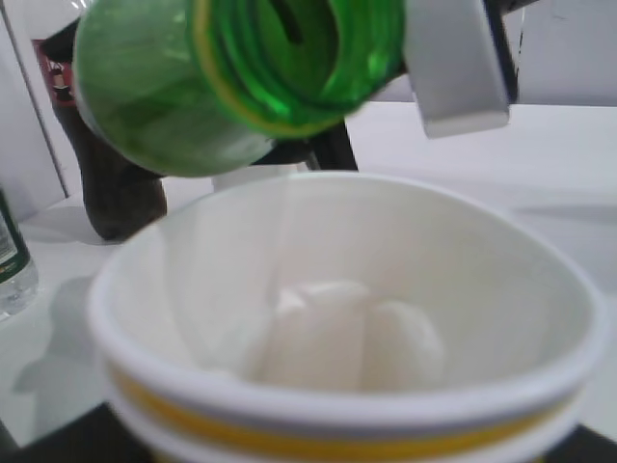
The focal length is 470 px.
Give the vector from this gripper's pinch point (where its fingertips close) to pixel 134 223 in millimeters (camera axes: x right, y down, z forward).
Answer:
(-141, -29, 259)

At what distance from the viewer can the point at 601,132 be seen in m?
0.510

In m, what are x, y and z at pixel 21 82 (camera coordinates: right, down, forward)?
(-0.261, -0.121, 0.435)

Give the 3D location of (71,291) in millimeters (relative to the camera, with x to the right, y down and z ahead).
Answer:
(-161, 52, 326)

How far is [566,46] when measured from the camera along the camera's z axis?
63.2cm

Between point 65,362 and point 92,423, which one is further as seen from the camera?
point 65,362

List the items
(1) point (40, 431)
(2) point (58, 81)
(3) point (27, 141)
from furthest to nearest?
(3) point (27, 141), (2) point (58, 81), (1) point (40, 431)

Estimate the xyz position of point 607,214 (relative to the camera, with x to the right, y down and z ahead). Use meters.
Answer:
(0.227, -0.001, 0.363)

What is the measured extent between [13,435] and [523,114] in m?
0.580

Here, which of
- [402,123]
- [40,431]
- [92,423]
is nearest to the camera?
[92,423]

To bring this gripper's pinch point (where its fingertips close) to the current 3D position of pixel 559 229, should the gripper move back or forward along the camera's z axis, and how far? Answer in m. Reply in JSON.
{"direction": "forward", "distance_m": 0.228}

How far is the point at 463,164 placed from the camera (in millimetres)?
463

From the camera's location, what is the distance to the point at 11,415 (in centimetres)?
23.3

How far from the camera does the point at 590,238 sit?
335 mm

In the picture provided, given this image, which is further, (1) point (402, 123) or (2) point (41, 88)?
(1) point (402, 123)

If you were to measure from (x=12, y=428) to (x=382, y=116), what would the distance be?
51.5cm

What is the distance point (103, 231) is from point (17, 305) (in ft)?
0.294

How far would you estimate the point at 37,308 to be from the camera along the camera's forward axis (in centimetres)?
31.1

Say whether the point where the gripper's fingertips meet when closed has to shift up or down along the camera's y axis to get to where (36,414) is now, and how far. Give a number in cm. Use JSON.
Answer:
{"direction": "down", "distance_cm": 6.1}

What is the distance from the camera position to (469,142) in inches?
20.12

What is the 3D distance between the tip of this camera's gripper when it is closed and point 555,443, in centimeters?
6.3

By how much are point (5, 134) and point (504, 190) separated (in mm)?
439

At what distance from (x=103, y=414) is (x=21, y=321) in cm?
27.1

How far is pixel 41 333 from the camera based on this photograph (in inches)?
11.39

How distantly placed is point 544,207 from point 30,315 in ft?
1.238

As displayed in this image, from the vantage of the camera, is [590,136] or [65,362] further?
[590,136]

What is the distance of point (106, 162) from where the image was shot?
35.3 cm
